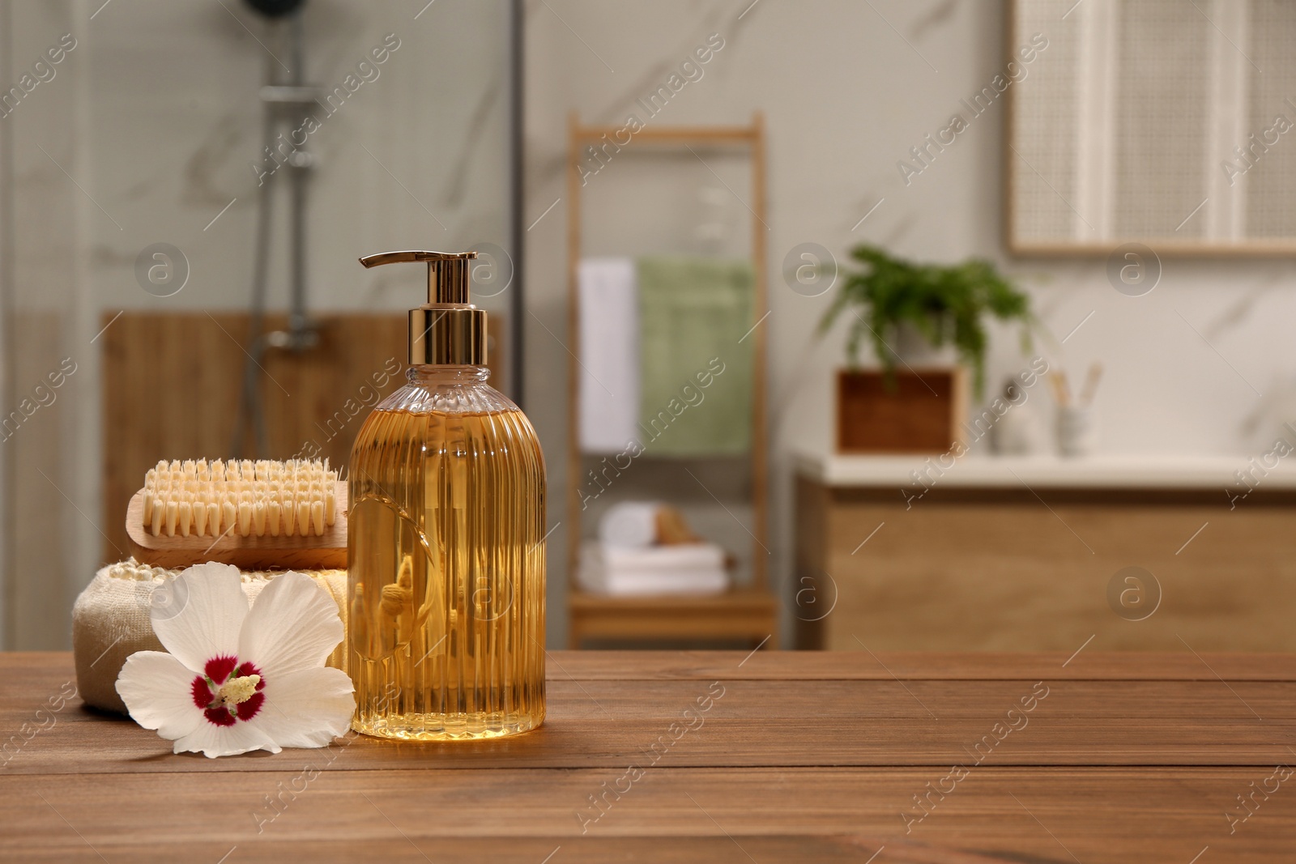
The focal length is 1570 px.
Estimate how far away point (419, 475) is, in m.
0.62
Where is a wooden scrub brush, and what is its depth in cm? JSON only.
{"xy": [240, 516], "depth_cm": 65.0}
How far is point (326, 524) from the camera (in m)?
0.66
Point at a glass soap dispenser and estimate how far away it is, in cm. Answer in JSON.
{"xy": [445, 539], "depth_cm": 62.3}
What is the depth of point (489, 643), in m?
0.62
